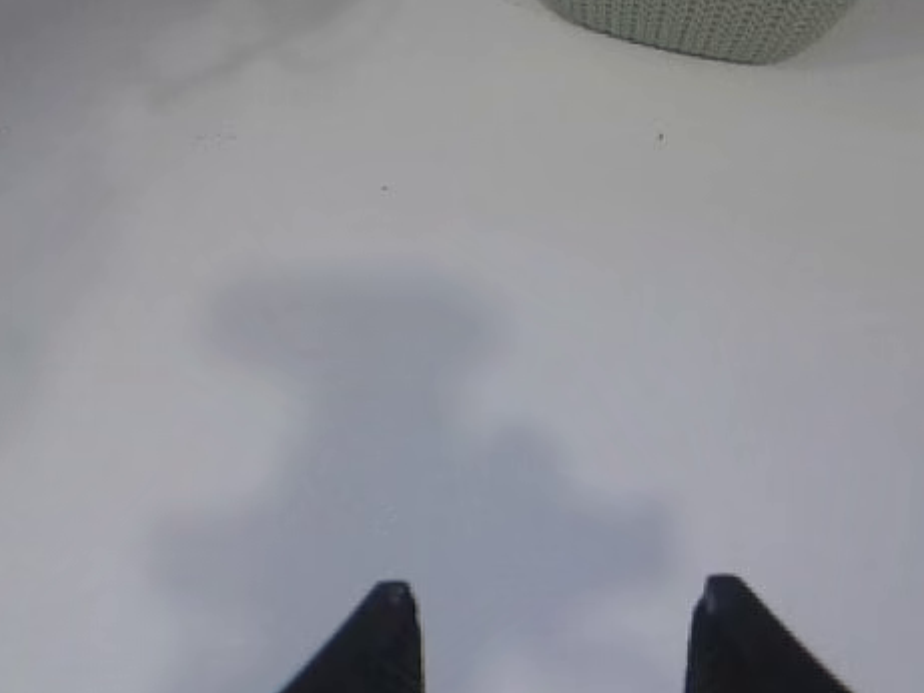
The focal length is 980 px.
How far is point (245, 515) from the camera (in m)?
0.33
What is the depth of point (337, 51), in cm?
39.5
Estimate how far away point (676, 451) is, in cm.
34.5
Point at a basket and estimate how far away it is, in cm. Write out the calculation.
Location: (732, 9)
Endpoints: (558, 11), (844, 11)
Apparent size = 844 - 558 = 286 px
Physical size ≈ 11.1 cm
Depth = focal length × physical size / apparent size = 980 × 11.1 / 286 = 38.0 cm
